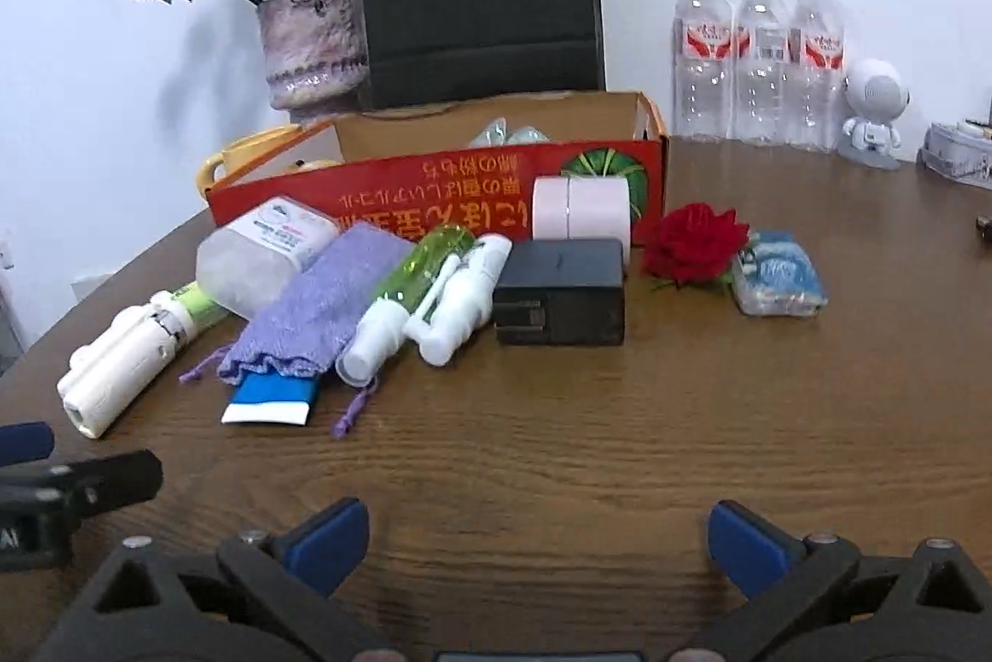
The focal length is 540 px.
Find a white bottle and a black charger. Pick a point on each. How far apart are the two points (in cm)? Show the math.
White bottle: at (461, 296), depth ≈ 24.1 cm
Black charger: at (561, 292), depth ≈ 22.9 cm
Gap across the image ≈ 4.5 cm
Depth gap = 24.1 - 22.9 = 1.2 cm
Straight-line distance = sqrt(gap across the image^2 + depth gap^2) = sqrt(4.5^2 + 1.2^2) = 4.7 cm
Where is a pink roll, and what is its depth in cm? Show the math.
Location: (581, 209)
Opposite edges: (531, 220), (631, 220)
Span in the image = 631 - 531 = 100 px
Real span ≈ 5.0 cm
Depth = focal length * real span / span in the image = 540 * 5.0 / 100 = 27.0 cm
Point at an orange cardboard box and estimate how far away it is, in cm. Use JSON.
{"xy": [438, 179], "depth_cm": 30.8}
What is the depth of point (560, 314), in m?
0.234
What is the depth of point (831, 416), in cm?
19.4
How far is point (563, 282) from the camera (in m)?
0.229
